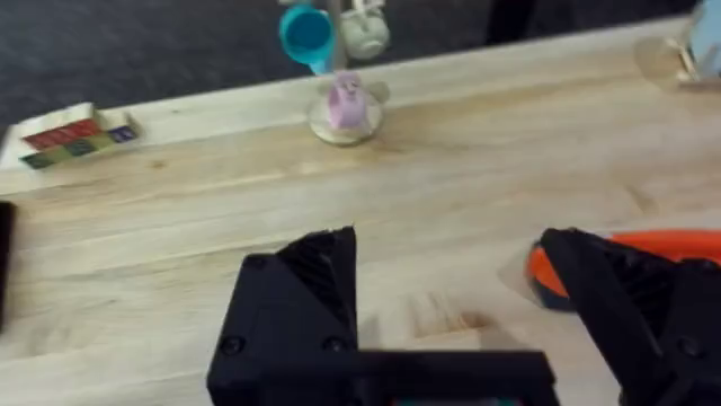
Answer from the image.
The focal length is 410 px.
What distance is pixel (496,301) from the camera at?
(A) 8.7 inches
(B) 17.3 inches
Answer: (B)
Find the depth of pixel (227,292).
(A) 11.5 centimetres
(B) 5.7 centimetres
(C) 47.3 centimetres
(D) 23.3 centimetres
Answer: (C)
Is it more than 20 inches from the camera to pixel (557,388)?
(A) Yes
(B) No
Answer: (B)
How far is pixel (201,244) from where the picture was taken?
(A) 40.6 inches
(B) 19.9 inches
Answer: (B)
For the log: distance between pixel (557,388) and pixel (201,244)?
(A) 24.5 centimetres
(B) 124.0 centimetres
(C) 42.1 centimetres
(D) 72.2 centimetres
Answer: (C)
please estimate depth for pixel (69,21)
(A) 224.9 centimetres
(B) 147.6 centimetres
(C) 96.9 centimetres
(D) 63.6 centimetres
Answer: (A)
